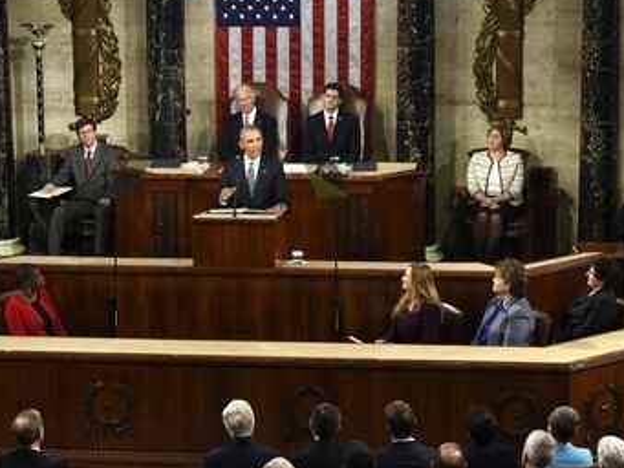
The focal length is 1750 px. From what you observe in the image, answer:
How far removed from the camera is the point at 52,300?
1332 cm

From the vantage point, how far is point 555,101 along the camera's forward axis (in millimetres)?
17827

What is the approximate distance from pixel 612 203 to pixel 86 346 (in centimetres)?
730

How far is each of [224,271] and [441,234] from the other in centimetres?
536

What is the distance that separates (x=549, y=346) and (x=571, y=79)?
6.25 m

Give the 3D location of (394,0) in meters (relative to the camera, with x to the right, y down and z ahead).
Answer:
(0.84, -2.38, 17.93)

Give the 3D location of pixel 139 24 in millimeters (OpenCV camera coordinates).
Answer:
(-1788, -2178, 18211)

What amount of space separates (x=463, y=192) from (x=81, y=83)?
4044 mm

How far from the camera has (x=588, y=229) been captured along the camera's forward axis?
17.3 m

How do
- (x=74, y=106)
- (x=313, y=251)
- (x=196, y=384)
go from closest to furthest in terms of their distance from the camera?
1. (x=196, y=384)
2. (x=313, y=251)
3. (x=74, y=106)

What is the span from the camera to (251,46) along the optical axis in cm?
1798

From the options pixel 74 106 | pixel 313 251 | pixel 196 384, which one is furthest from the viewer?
pixel 74 106

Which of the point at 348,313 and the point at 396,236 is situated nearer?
the point at 348,313

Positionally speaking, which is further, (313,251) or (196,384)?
(313,251)

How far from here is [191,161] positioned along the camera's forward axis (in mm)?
17737

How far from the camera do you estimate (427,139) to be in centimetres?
1759

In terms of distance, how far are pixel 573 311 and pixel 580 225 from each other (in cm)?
484

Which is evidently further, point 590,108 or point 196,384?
point 590,108

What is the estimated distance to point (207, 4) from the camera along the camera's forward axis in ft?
59.2

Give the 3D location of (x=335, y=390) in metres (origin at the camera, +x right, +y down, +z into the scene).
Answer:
(0.15, 1.01, 11.35)

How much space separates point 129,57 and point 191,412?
7.39 meters

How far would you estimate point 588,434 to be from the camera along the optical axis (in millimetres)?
11443

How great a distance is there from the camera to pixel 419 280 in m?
12.3
